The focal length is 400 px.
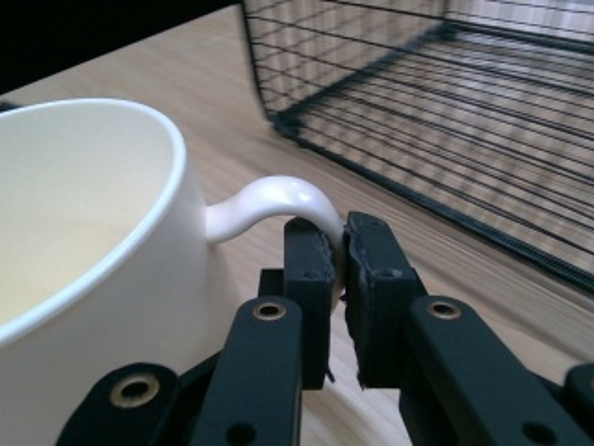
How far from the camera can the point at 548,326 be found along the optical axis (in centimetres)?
14.2

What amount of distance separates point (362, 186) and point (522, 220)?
75mm

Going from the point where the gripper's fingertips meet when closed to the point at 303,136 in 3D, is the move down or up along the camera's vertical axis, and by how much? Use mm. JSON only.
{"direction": "up", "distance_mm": 59}

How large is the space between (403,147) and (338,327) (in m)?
0.120

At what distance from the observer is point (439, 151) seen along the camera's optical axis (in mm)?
221

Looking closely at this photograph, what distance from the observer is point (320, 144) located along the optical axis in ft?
0.781

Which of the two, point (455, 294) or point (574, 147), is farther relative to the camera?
point (574, 147)

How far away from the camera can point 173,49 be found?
0.396 meters

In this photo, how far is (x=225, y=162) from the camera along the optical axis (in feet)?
0.796

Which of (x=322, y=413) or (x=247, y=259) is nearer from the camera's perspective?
(x=322, y=413)

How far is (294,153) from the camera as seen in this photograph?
23.9 cm

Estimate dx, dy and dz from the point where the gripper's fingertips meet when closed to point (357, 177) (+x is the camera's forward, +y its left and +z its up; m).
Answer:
(0.103, -0.023, 0.031)

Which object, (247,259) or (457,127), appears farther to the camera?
(457,127)

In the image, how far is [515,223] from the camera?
177 mm

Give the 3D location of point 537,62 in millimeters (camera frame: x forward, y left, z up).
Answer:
(281, -169, 113)

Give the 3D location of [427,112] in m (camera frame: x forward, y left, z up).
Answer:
(0.252, -0.082, 0.069)

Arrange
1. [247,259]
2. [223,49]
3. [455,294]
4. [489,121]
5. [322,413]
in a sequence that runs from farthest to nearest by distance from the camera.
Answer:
[223,49]
[489,121]
[247,259]
[455,294]
[322,413]

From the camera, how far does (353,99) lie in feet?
0.889

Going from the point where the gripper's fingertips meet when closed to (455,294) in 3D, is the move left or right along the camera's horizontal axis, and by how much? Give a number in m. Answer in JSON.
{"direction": "right", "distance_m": 0.052}

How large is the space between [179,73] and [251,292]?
0.826 feet

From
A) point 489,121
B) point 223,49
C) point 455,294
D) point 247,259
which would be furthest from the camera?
point 223,49

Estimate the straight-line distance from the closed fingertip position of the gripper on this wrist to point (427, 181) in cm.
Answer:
10.9

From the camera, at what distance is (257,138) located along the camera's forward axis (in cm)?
25.7

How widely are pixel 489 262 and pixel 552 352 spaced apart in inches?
1.62

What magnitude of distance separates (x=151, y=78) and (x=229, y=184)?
7.15 inches

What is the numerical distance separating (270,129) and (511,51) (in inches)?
7.64

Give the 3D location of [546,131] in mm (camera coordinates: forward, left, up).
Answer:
(222, -139, 51)
